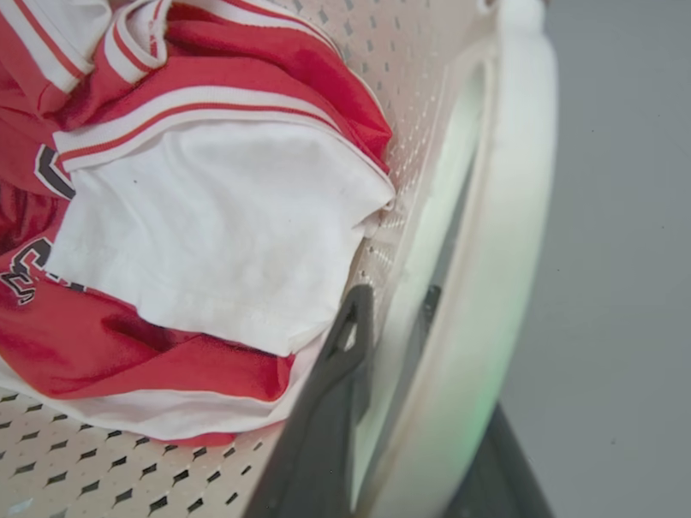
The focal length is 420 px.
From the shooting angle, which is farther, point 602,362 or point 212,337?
point 602,362

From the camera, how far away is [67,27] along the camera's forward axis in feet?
0.68

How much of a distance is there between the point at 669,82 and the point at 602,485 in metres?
0.37

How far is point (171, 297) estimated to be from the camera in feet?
0.64

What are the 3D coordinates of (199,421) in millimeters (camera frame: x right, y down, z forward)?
(-65, 73, 193)

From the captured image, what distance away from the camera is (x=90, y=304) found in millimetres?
202

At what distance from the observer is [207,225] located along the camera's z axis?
19.6 cm

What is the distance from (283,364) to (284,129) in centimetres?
10.8

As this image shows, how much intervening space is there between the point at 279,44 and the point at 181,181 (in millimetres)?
90

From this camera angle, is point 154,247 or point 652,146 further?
point 652,146

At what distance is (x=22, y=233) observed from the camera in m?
0.23

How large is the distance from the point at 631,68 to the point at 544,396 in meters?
0.31

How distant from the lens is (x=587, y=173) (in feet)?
1.21

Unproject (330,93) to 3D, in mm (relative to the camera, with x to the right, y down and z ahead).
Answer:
(-8, -89, 233)

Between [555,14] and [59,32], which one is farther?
[555,14]

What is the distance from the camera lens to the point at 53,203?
0.746ft

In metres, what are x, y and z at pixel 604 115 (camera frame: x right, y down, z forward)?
(0.240, -0.134, 0.373)

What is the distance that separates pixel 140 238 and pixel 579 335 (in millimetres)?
323

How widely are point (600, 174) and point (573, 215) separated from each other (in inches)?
1.90

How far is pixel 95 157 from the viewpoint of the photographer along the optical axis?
0.677 ft

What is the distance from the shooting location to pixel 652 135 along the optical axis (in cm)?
36.7
